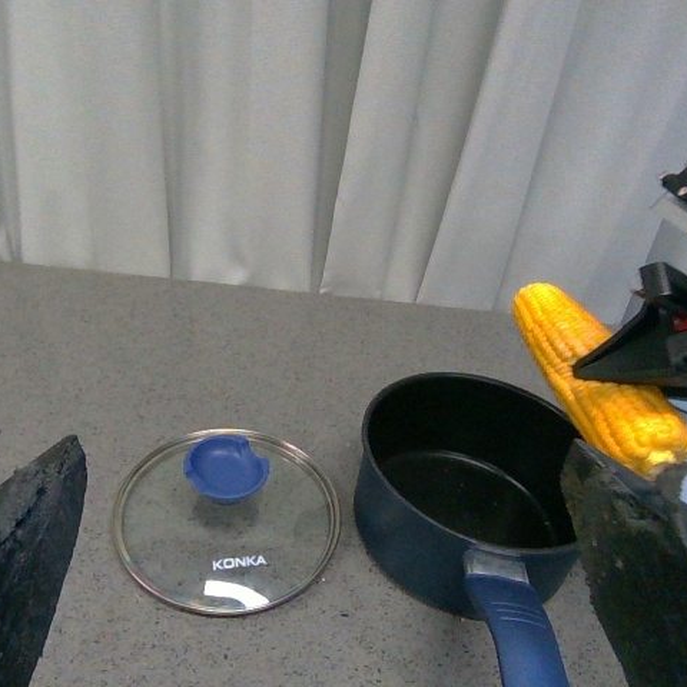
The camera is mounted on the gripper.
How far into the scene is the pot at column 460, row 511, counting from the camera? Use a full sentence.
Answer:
Relative to the camera, the pot at column 460, row 511 sits at a depth of 44 cm.
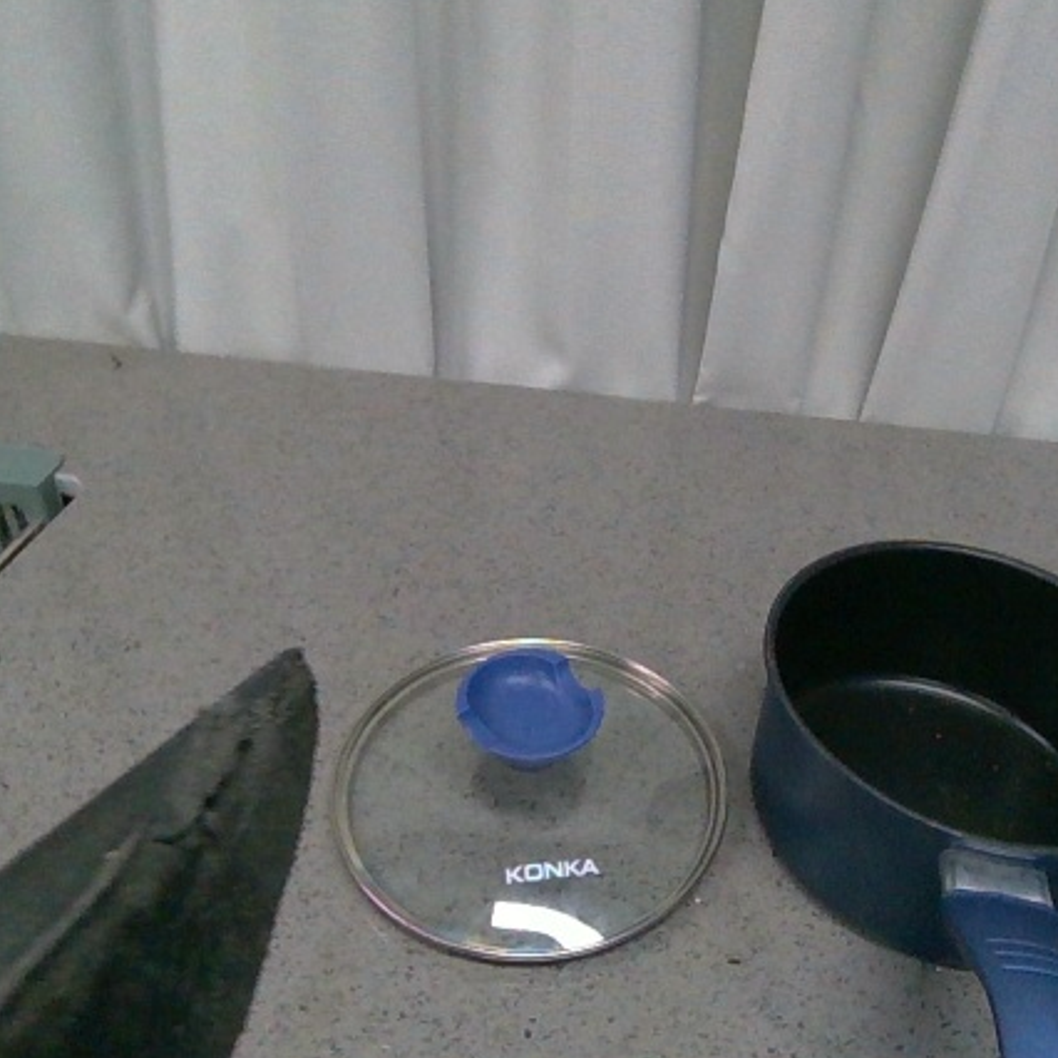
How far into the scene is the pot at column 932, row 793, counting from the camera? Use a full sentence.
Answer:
Relative to the camera, the pot at column 932, row 793 sits at a depth of 44 cm.
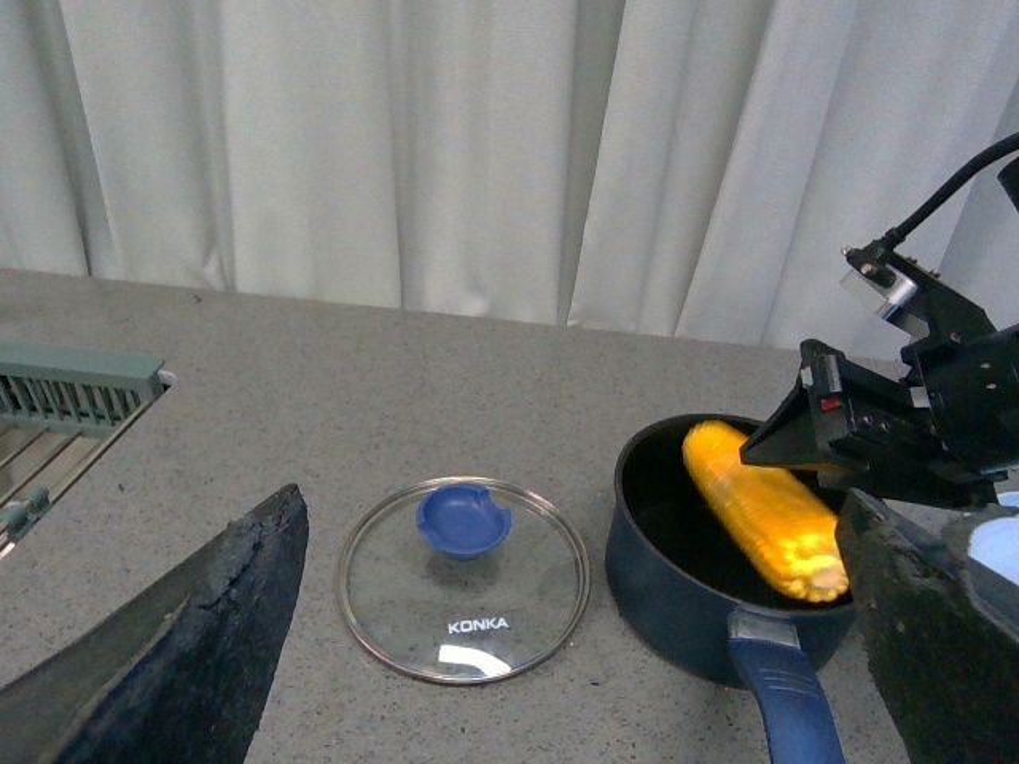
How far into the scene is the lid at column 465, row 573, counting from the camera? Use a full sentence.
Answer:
Relative to the camera, the lid at column 465, row 573 sits at a depth of 42 cm.
